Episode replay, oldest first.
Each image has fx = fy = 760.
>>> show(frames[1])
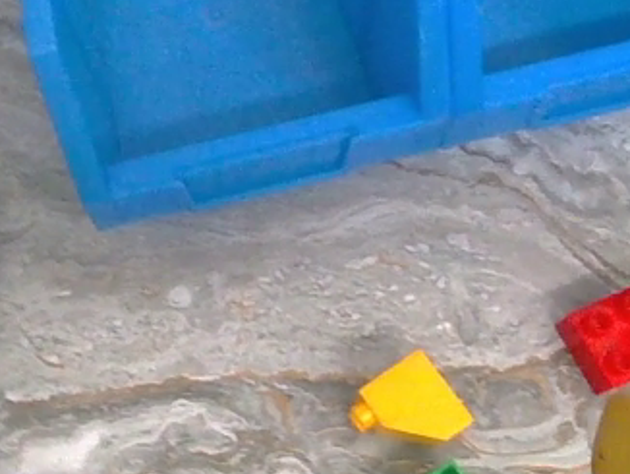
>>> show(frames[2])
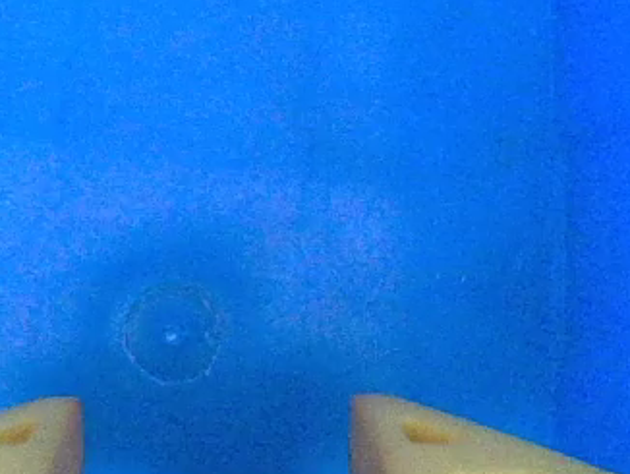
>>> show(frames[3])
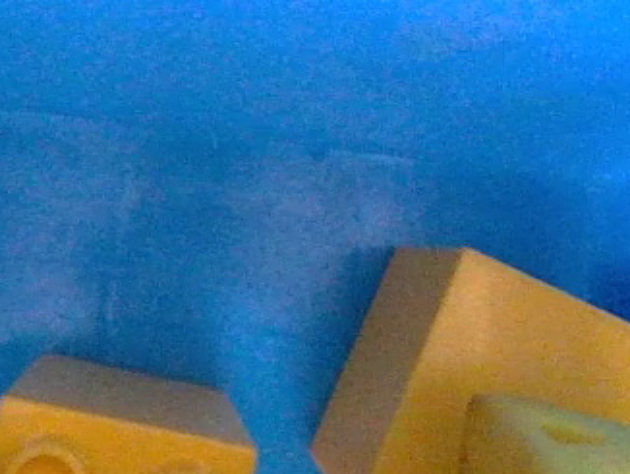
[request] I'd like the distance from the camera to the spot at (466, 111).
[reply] 11.0 centimetres
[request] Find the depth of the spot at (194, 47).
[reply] 9.1 centimetres
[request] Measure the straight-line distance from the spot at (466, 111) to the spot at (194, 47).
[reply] 4.1 centimetres
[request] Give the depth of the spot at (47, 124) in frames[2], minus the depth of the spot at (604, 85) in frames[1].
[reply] -21.0 centimetres
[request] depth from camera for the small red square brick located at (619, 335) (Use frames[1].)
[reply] 32.0 centimetres
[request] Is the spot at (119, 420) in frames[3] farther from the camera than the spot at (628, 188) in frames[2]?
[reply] nope
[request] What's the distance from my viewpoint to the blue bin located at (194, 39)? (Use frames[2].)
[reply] 12.5 centimetres
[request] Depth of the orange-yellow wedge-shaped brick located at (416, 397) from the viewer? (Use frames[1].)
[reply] 29.7 centimetres
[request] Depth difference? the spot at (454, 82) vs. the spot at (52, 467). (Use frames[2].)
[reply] 5.7 centimetres
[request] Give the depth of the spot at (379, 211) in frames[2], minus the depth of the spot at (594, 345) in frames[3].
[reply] 2.1 centimetres
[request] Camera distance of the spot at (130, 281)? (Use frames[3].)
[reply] 12.5 centimetres
